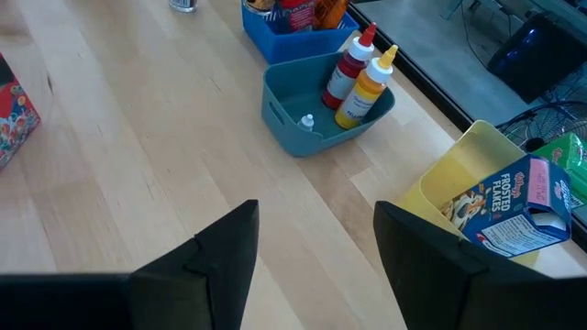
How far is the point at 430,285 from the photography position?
0.072m

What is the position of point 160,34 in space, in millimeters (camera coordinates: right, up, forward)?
(-179, 175, 401)

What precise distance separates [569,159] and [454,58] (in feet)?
8.324

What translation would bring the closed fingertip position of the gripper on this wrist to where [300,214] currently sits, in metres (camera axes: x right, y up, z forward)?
(-0.003, -0.035, 0.203)

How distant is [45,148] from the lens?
275 millimetres

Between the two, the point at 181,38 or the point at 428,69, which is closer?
the point at 181,38

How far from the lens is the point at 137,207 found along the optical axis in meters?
0.270

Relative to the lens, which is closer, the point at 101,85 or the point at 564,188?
the point at 564,188

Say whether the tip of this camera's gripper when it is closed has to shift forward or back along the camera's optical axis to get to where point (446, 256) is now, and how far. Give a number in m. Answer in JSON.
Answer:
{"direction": "back", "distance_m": 0.043}

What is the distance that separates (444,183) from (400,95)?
161 mm

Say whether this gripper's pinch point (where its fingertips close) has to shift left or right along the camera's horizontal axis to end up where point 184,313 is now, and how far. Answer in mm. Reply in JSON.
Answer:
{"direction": "left", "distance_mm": 28}

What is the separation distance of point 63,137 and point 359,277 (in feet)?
1.045

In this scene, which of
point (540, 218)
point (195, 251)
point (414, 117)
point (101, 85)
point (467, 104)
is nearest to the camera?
point (195, 251)

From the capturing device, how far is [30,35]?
34.0cm

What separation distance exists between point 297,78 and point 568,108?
6.001ft

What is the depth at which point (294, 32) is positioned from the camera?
402mm

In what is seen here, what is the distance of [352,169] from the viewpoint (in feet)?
1.200

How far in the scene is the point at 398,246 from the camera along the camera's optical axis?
0.086 metres

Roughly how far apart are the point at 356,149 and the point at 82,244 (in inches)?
11.94

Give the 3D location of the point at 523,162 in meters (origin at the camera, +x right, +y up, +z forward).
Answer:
(0.212, 0.001, 0.271)

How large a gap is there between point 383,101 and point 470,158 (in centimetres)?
15.2

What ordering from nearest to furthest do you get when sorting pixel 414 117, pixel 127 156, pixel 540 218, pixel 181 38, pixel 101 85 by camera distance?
1. pixel 540 218
2. pixel 127 156
3. pixel 101 85
4. pixel 181 38
5. pixel 414 117

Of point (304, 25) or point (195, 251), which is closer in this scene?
point (195, 251)

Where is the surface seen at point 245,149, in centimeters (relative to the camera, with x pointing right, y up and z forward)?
(-5.3, 1.5, 33.7)

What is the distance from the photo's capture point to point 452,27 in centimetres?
274.4

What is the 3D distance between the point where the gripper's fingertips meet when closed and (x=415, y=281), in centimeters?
4.0

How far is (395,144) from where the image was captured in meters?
0.412
